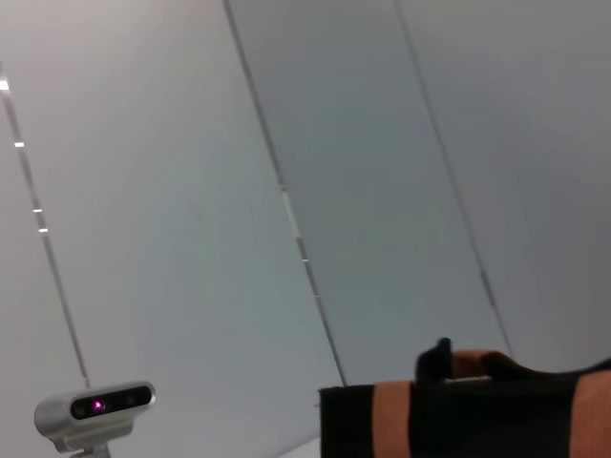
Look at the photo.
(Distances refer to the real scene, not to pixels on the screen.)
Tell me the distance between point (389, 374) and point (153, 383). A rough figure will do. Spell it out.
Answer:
Three hundred seventy-four millimetres.
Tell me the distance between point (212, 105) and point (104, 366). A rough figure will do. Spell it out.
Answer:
Four hundred eighty-five millimetres.
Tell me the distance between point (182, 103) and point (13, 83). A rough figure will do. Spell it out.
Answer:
Two hundred sixty-three millimetres.
